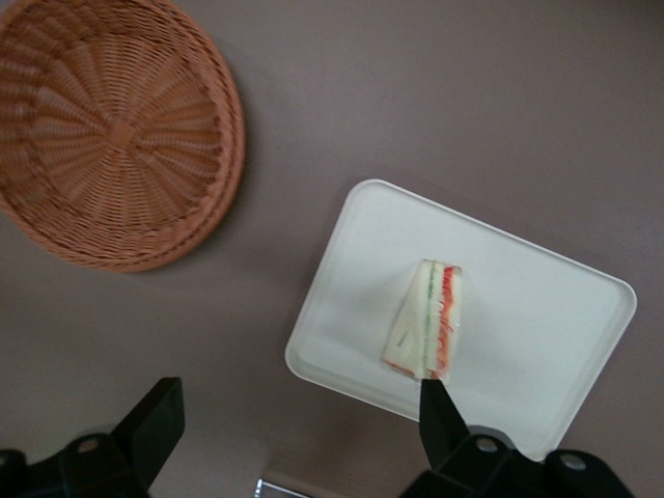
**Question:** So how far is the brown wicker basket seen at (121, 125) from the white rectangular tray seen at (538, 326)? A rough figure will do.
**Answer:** 55 cm

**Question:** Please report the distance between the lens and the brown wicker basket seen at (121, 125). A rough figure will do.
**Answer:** 45 cm

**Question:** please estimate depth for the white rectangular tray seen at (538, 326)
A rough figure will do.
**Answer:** 50 cm

